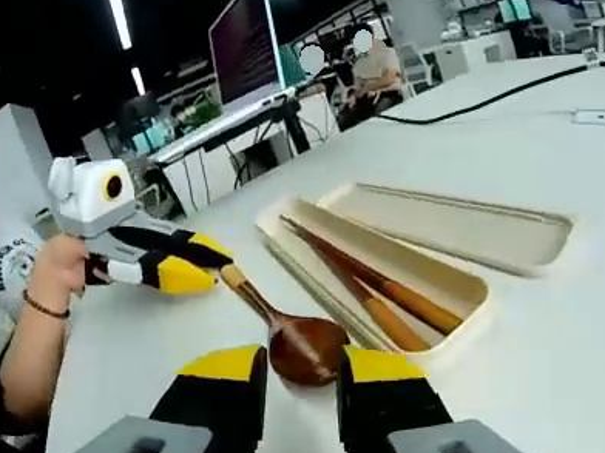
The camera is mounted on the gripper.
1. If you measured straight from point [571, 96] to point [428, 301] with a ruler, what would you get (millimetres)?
430
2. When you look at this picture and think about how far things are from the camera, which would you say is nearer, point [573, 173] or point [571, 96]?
point [573, 173]
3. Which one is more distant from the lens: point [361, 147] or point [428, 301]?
point [361, 147]
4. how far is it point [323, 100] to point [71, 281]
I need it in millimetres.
1917
